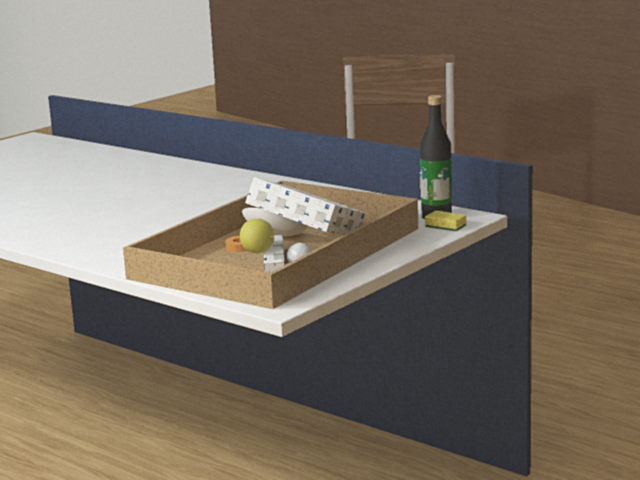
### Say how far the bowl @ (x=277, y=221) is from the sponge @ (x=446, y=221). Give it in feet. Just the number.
1.3

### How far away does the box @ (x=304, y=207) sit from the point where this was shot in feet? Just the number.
9.2

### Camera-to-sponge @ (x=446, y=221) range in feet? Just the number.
10.0

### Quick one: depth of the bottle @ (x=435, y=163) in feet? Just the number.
10.1

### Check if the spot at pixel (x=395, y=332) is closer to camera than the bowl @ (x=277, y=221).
no

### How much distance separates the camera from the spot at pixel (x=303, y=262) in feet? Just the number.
8.7

